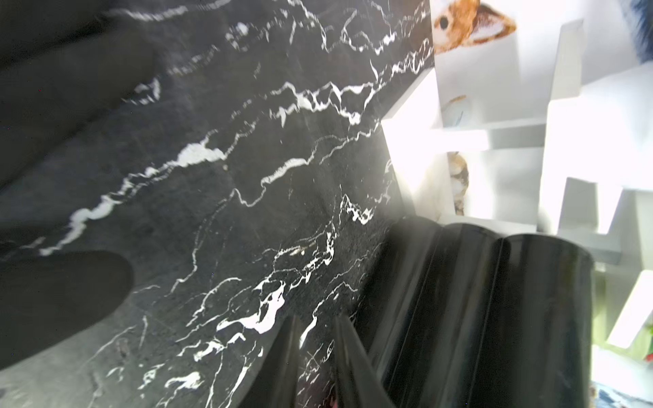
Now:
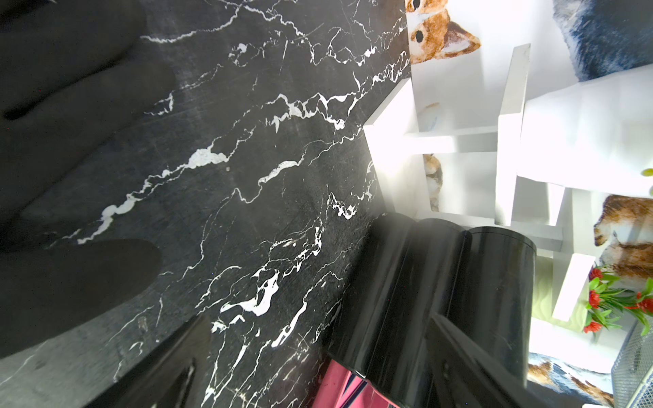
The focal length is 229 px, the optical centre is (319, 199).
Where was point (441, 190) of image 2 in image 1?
[467, 192]
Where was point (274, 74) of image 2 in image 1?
[280, 60]
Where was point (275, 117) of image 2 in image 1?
[281, 109]
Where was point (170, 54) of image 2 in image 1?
[155, 34]
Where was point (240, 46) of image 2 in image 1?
[239, 26]
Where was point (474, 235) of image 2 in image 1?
[514, 243]
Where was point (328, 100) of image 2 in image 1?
[341, 91]
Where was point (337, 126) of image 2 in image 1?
[352, 121]
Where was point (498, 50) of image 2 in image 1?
[537, 32]
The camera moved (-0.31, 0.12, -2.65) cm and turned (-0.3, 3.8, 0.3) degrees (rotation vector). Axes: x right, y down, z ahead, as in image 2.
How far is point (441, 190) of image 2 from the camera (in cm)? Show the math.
Same point in image 1: (467, 192)
Lens distortion: small
With the camera's turn undone = (467, 192) rotated by (0.3, -3.8, -0.3) degrees = (446, 190)
Disparity in x = 446 - 441 = 5 px, too small to triangulate
Depth: about 53.3 cm
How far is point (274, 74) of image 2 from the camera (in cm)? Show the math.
Same point in image 1: (280, 60)
Lens distortion: small, but non-square pixels can throw off triangulation
Depth: about 19.9 cm
